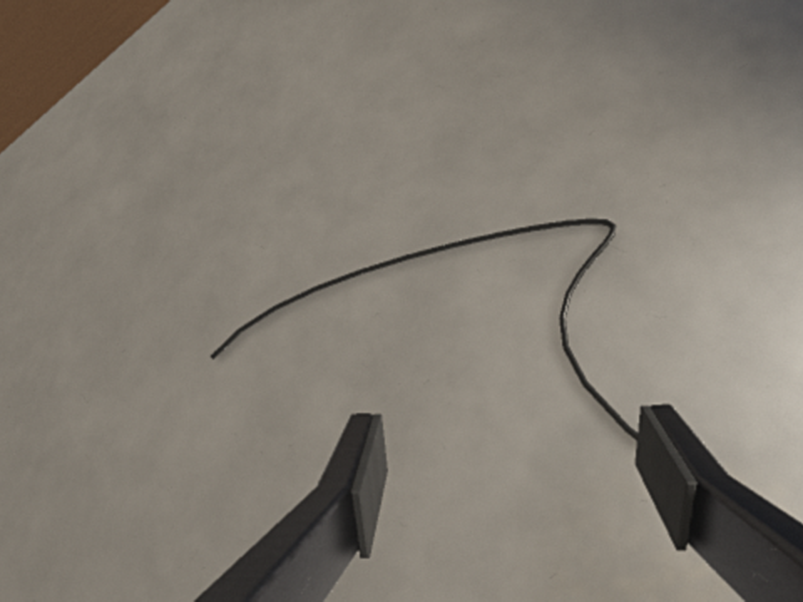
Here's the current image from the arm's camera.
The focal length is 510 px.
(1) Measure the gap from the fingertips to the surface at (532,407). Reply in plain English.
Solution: It's 19.1 cm.
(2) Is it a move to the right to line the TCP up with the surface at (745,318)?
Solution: Yes.
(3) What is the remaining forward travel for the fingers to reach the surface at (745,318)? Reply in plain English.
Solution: I'd say 16.3 cm.
